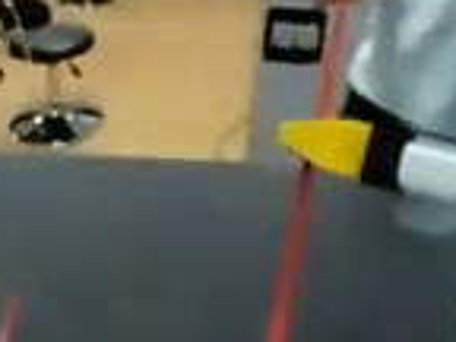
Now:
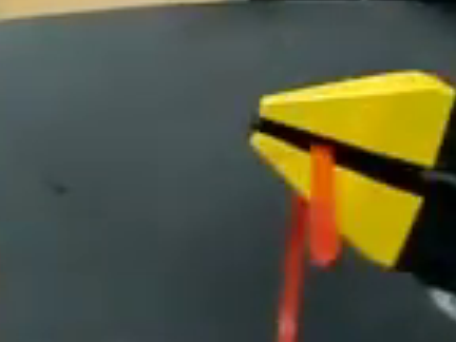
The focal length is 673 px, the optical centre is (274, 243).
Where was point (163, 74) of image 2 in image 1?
[184, 215]
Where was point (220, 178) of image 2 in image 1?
[222, 302]
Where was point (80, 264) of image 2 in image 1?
out of view
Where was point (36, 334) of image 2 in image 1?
out of view
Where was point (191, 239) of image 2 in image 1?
out of view
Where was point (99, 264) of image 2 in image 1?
out of view
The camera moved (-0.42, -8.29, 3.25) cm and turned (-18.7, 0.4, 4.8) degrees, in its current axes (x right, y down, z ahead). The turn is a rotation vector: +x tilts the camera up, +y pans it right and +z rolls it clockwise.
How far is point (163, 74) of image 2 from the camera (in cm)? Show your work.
In image 1: (184, 215)
Lens distortion: too large to triangulate
Depth by eye: about 63.2 cm
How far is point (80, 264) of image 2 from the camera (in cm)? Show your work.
In image 1: out of view, so can't triangulate
Depth by eye: about 50.3 cm
